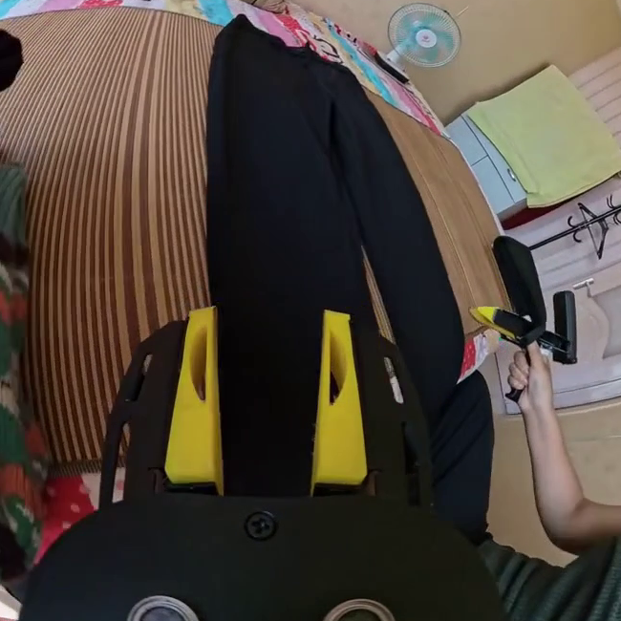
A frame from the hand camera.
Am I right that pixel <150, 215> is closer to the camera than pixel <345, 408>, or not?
No

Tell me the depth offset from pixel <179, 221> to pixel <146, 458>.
-0.134 m

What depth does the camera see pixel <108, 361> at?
0.139 m

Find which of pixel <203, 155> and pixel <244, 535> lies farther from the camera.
Pixel <203, 155>

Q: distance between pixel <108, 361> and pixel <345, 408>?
0.150 m

